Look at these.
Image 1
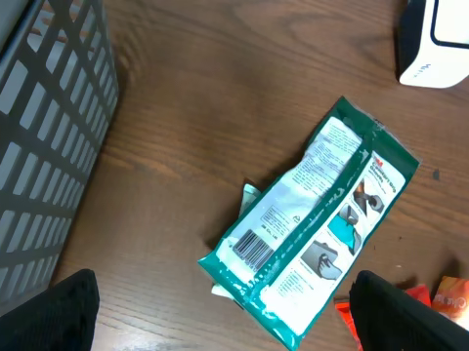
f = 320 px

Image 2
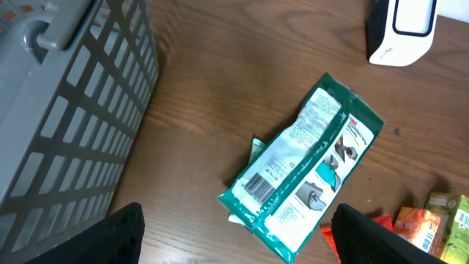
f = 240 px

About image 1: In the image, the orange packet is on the right.
